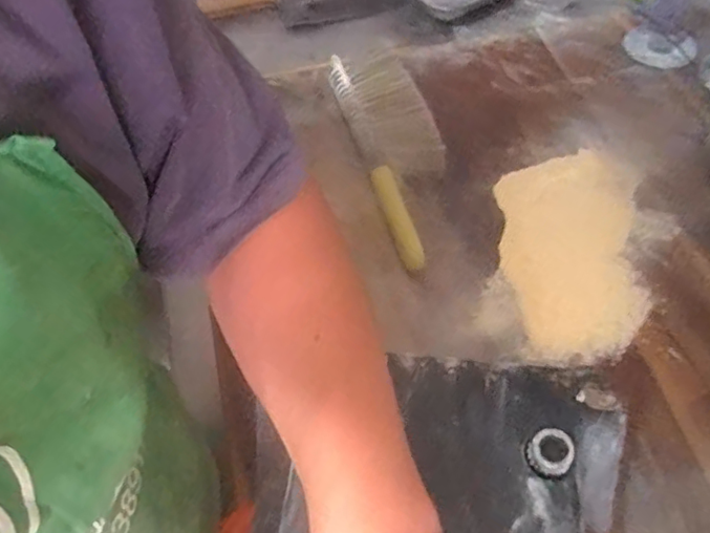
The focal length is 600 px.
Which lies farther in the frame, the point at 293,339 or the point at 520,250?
the point at 520,250

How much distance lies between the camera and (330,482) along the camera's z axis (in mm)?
254

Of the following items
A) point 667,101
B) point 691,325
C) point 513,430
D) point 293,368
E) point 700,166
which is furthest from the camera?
point 667,101

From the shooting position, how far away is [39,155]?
0.209m

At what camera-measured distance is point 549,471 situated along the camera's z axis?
13.35 inches

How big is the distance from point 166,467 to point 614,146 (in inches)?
21.88

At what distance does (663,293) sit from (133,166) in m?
0.467

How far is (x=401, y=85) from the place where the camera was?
2.255ft

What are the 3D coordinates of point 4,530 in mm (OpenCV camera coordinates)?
(-126, 95, 226)

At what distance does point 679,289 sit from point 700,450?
0.503 ft

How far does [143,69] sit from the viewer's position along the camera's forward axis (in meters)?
0.256

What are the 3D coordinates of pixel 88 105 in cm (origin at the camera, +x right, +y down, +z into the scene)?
(-10.1, -6.2, 23.6)

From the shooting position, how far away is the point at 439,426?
0.360 metres

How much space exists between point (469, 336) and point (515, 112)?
30.8 centimetres

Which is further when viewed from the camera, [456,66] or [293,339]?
[456,66]

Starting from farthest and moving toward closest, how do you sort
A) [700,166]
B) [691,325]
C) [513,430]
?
[700,166] → [691,325] → [513,430]

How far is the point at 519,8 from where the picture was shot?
0.850 metres

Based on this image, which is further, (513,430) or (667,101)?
(667,101)

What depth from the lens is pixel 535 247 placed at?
568 mm

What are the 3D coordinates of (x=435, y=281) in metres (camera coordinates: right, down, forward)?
(0.076, 0.014, 0.558)

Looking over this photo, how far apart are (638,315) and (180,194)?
0.409m

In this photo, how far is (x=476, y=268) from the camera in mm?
561

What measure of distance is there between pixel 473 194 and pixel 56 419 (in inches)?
18.31
